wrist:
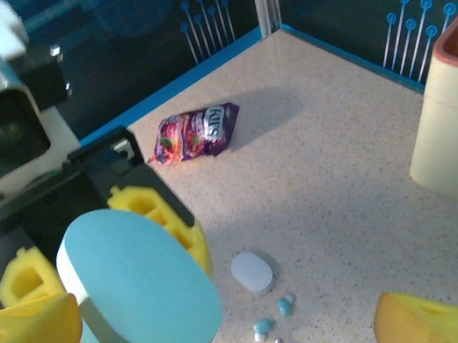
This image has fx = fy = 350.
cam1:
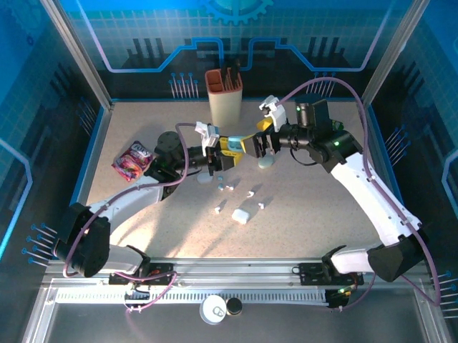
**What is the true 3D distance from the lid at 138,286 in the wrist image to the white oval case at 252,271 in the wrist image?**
34.9 cm

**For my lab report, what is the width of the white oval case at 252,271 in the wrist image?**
4.3 cm

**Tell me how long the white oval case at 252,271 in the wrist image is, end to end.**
6.2 cm

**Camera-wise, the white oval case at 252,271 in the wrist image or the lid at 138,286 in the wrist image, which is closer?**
the lid

